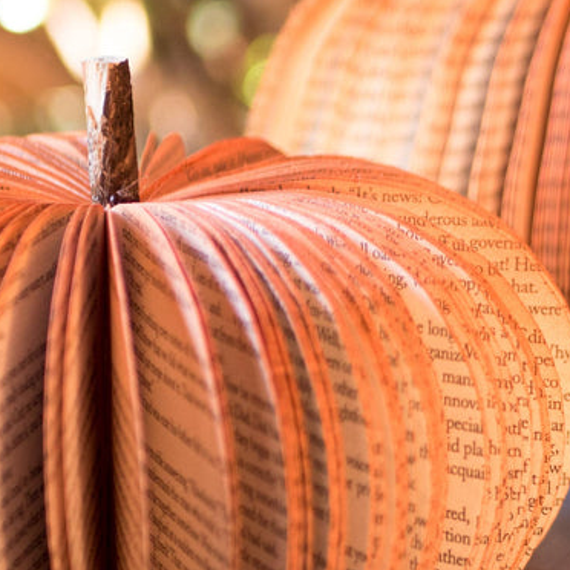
Please estimate how far the small book pumpkin @ (108, 414) lies from the wooden stem @ (111, 131). Reply in plain English.
Answer: About 5.3 centimetres, straight-line.
Please tell me the depth of the wooden stem @ (111, 131) as seen from the camera. Reply in plain English.
Answer: 46.8 centimetres.
Compute the depth of the small book pumpkin @ (108, 414) in camera coordinates. Reply in plain English.
Answer: Approximately 45.1 centimetres.
Can you measure the spot at (167, 258) to the spot at (46, 232)? Reply in plain English.
Answer: Roughly 2.5 centimetres in a straight line.
Please report the distance between the lens and the spot at (167, 258). Reply in plain English.
Answer: 44.5 centimetres from the camera.
